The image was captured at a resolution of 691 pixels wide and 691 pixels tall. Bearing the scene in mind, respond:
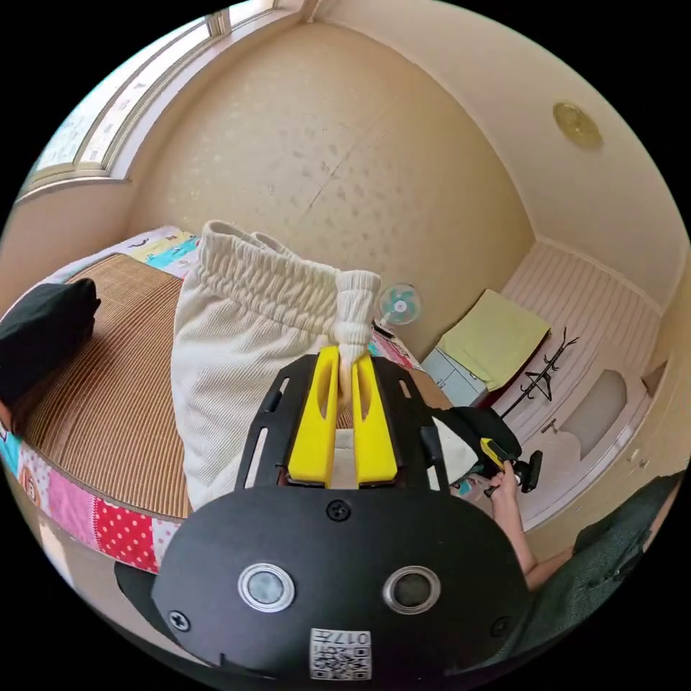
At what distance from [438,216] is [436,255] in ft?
1.43

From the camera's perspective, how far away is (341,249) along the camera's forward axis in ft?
5.50

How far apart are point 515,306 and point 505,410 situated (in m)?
1.30

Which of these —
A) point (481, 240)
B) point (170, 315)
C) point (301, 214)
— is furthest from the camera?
point (481, 240)

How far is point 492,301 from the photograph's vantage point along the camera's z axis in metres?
2.26

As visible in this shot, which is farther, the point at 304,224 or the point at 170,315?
the point at 304,224

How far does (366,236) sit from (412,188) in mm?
667

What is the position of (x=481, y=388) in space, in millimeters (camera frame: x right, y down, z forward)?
(1494, 396, 1990)

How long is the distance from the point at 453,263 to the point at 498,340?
3.497ft

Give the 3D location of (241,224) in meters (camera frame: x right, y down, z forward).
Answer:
(-0.868, -1.038, 1.296)

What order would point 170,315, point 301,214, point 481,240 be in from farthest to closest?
1. point 481,240
2. point 301,214
3. point 170,315

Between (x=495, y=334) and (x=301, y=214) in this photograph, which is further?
(x=495, y=334)

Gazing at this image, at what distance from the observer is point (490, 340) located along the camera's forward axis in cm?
212.7

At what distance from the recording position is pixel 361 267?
5.986 feet

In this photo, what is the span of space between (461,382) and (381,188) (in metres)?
2.23

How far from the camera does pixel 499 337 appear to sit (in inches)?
81.39

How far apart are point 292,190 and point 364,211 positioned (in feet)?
2.10

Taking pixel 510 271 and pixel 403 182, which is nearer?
pixel 403 182

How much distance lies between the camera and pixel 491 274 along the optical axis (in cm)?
228.4

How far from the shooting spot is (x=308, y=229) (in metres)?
1.50

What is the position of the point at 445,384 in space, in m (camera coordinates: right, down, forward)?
(1.209, 0.387, 2.372)

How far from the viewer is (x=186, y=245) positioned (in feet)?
3.29

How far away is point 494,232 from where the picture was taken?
1.92 meters
